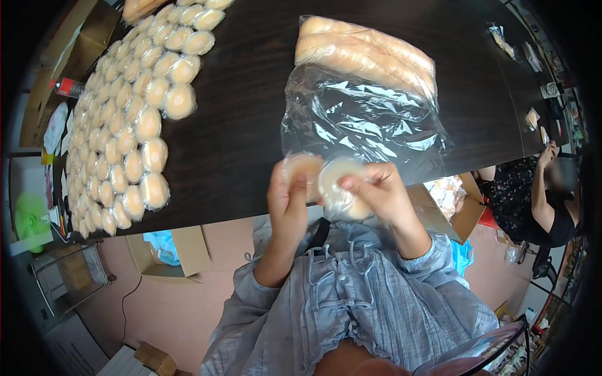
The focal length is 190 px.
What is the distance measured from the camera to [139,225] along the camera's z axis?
0.32 metres

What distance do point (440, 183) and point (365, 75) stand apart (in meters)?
0.73

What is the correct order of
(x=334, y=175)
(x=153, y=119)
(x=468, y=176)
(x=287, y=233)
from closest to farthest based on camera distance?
(x=334, y=175) → (x=287, y=233) → (x=153, y=119) → (x=468, y=176)

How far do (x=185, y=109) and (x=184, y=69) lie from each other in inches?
3.45

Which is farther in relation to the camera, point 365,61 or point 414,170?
point 414,170

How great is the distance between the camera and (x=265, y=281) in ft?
0.92

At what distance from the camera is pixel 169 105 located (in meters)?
0.28

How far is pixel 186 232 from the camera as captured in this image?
93.2 centimetres

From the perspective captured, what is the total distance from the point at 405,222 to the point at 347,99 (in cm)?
22.0

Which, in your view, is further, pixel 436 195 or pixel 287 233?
pixel 436 195

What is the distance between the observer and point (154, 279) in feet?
3.91

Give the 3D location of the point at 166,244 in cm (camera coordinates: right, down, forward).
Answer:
(-90.5, 35.5, 104.8)

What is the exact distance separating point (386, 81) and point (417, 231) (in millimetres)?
264

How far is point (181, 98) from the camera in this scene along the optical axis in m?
0.28

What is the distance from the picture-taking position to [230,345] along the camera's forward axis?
178 millimetres

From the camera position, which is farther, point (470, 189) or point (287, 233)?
point (470, 189)

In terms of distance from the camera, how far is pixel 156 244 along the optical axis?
3.447 ft

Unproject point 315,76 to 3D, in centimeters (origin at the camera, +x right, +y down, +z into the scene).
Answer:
(2.7, -20.4, 29.6)

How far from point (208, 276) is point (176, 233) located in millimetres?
374

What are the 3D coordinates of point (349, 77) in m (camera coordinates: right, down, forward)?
(0.089, -0.205, 0.296)

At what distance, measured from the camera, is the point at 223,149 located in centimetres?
31.4

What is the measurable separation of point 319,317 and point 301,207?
0.499 feet

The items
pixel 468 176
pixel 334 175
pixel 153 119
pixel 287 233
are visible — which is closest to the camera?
pixel 334 175
